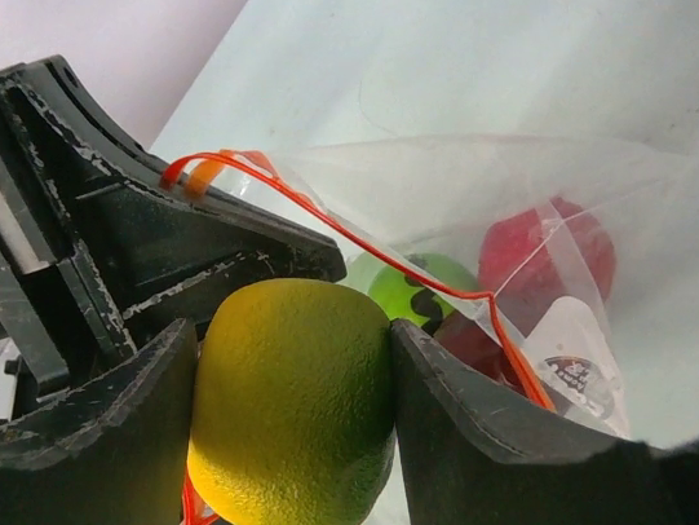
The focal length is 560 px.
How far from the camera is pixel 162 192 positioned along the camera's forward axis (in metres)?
0.167

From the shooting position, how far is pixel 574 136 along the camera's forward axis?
389mm

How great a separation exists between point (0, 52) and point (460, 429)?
67.1 cm

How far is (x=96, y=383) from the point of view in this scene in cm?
9.4

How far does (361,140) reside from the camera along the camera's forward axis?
19.40 inches

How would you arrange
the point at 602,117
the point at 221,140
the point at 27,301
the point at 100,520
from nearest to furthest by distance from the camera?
the point at 100,520
the point at 27,301
the point at 602,117
the point at 221,140

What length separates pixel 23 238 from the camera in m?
0.144

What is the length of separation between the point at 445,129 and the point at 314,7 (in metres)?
0.234

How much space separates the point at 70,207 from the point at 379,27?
1.407ft

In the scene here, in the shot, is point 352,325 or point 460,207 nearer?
point 352,325

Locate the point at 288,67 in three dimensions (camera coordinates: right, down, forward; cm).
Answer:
(-6.4, -20.1, 57.3)

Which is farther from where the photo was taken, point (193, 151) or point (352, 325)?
point (193, 151)

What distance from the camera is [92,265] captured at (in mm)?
160

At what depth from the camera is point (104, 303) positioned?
164mm

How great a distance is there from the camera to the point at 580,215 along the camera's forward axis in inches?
14.48

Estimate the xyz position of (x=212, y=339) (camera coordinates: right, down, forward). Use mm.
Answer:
(-34, 19, 135)

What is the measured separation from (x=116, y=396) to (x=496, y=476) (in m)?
0.059

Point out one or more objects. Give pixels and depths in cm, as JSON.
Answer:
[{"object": "yellow-green fruit", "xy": [295, 405], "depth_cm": 12.4}]
